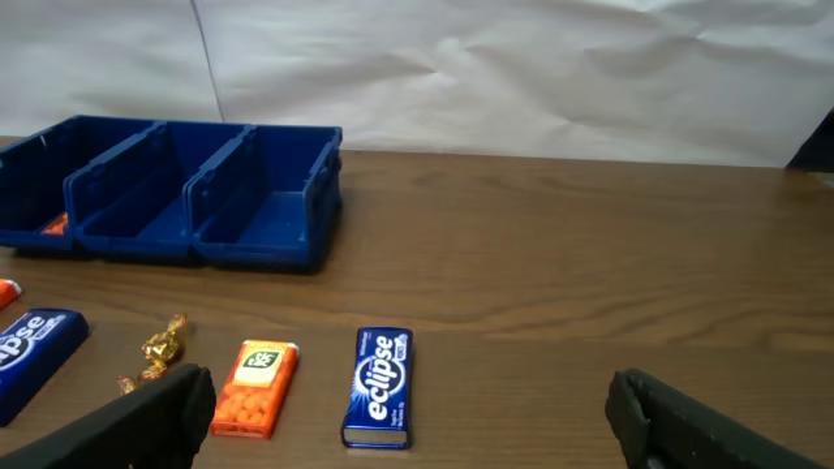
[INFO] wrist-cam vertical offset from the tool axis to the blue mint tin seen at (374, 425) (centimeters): down 13
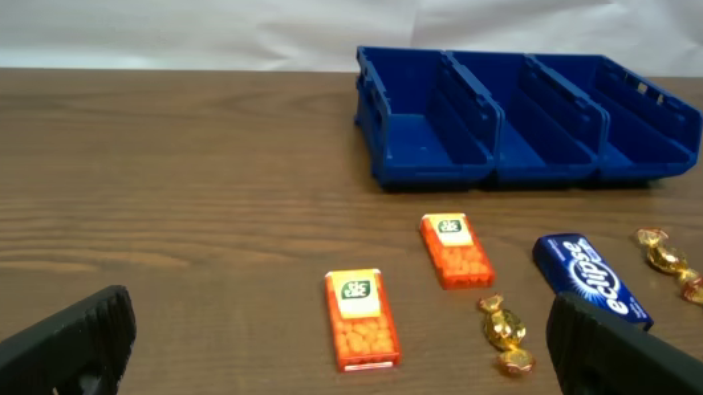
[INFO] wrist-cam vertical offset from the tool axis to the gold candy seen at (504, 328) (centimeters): down 14
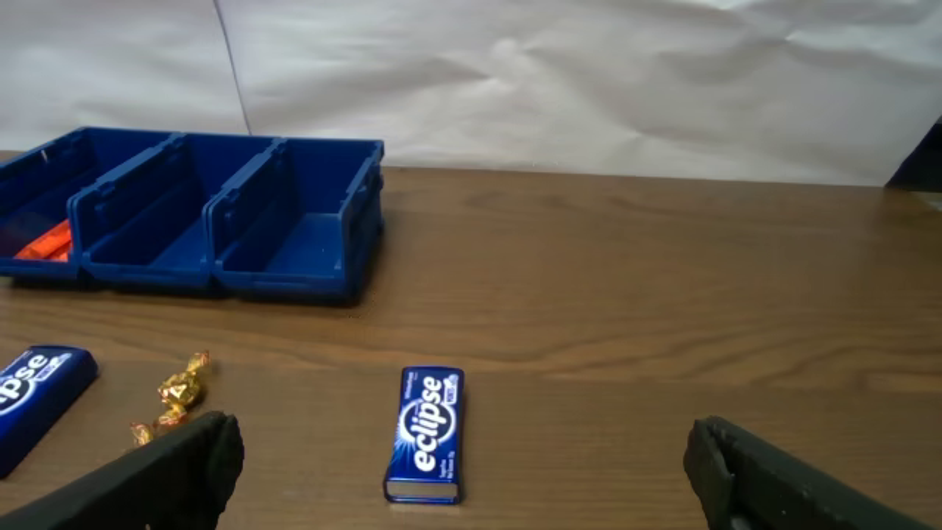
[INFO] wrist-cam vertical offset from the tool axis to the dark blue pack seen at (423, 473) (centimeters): down 13
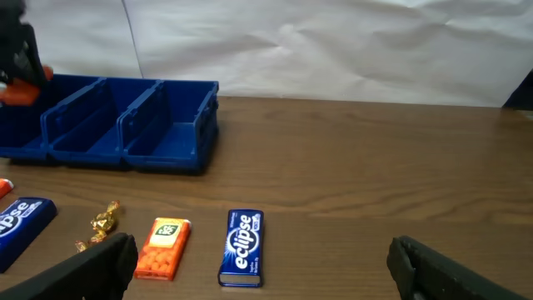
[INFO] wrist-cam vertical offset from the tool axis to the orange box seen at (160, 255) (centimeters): down 14
